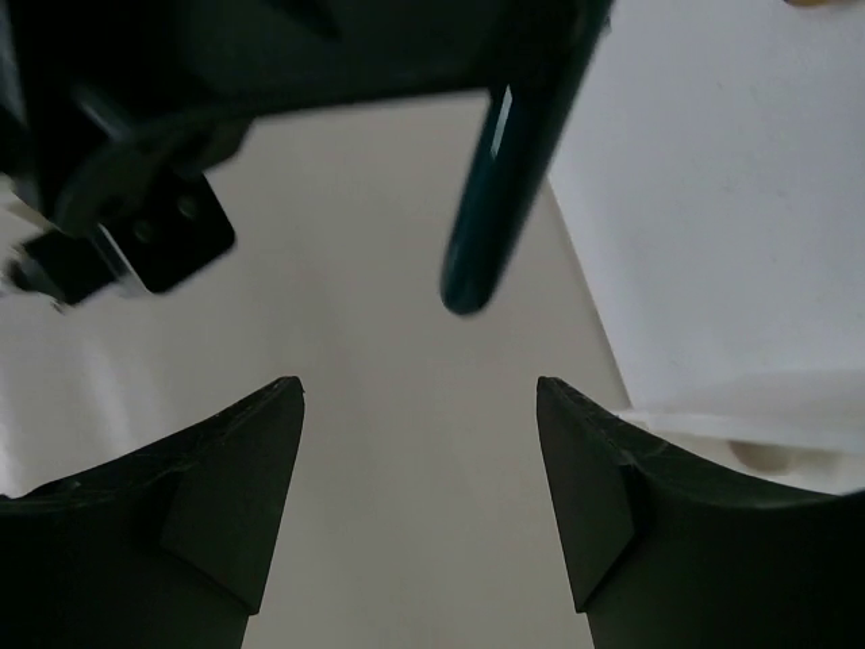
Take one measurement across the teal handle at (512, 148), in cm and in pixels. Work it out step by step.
Real size ≈ 1.2 cm
Opposite edges: (480, 135), (549, 163)
Size in the image = √((549 − 480)² + (163 − 135)²) = 74 px
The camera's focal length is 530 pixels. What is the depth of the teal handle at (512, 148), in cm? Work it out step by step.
Distance = focal length × real size ÷ size in the image = 530 × 1.2 ÷ 74 = 8.6 cm
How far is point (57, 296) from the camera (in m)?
0.17
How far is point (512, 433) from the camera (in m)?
0.46
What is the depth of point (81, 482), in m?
0.08
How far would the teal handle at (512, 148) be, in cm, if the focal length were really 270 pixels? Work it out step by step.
Distance = focal length × real size ÷ size in the image = 270 × 1.2 ÷ 74 = 4.4 cm
